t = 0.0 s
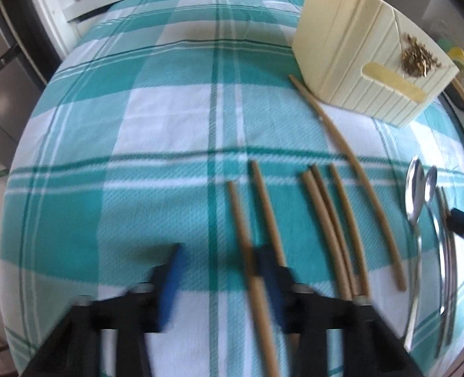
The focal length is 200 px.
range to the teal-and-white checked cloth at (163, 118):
156 millimetres
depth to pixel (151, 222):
125 millimetres
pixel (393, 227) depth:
137 millimetres
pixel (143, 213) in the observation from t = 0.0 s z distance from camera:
127 millimetres
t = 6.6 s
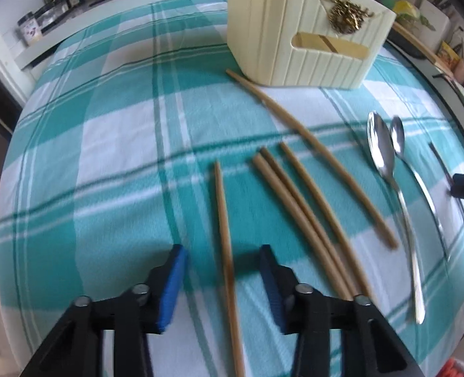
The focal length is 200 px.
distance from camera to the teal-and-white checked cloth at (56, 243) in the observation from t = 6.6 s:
115 millimetres
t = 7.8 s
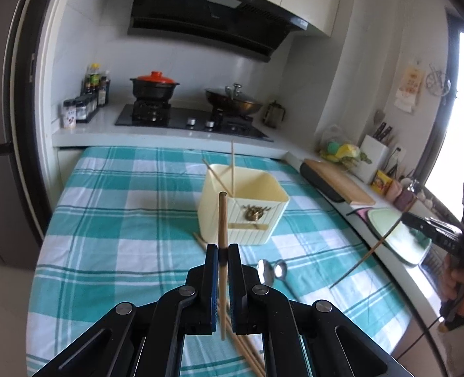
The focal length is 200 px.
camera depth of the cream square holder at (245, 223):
401 millimetres
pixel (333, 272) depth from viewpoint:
433 millimetres
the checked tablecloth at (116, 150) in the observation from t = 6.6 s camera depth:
151 millimetres
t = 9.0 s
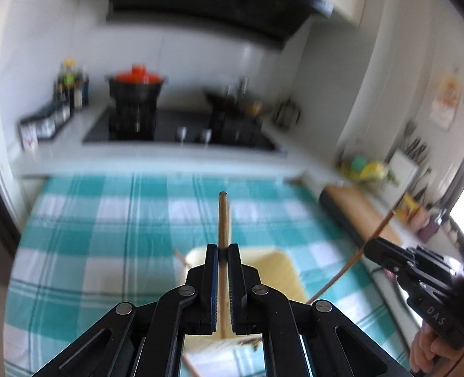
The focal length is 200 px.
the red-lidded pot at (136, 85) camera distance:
584 millimetres
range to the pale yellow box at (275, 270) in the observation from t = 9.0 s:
295 millimetres
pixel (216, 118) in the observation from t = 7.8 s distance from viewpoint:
1065 millimetres
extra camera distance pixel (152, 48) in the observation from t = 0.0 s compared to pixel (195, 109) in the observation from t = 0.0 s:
38 millimetres
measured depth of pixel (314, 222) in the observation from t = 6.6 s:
132 millimetres
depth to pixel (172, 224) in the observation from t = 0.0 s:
126 millimetres
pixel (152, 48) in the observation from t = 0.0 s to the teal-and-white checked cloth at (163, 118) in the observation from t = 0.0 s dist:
134 millimetres
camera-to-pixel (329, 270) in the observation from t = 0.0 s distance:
123 millimetres
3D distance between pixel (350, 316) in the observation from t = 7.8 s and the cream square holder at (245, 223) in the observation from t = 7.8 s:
323 millimetres
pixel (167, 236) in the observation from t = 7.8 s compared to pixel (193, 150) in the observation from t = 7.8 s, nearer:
pixel (167, 236) in the observation from t = 7.8 s
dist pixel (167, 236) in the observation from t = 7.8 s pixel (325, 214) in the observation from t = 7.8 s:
533 millimetres
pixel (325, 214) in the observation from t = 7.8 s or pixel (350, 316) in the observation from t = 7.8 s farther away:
pixel (325, 214) in the observation from t = 7.8 s
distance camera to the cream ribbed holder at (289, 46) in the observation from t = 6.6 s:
143 millimetres
